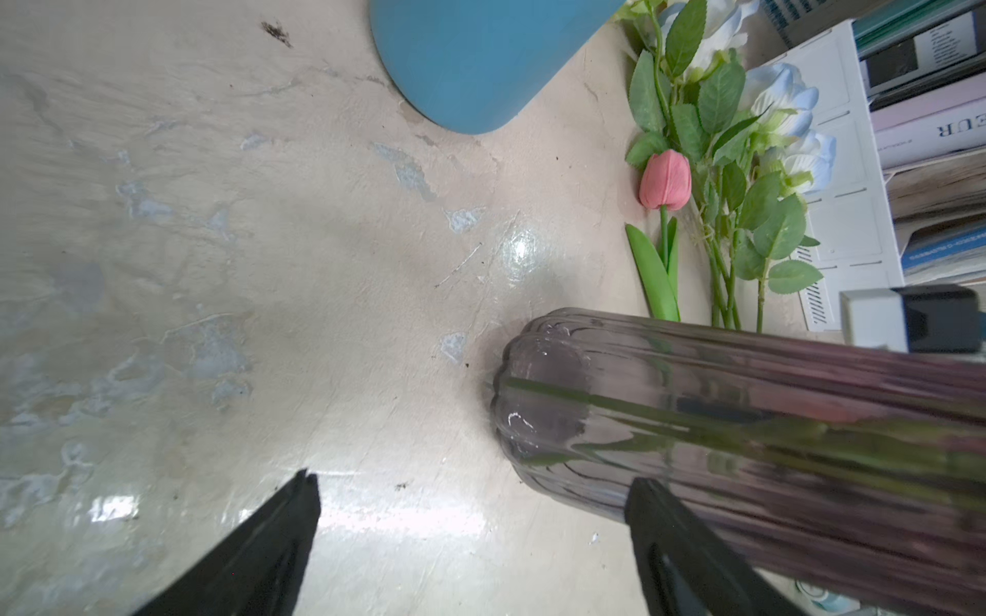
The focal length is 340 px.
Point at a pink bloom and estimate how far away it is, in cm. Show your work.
Pixel: (665, 179)
Edge pixels: (664, 204), (667, 150)
Apparent size = sqrt((667 - 664)**2 + (204 - 150)**2) = 54 px
Physical size ~ 4.0 cm
Distance = focal length * physical size / apparent size = 340 * 4.0 / 54 = 25.2 cm
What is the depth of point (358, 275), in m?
0.17
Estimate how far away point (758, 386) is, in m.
0.11
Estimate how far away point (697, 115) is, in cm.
29.5
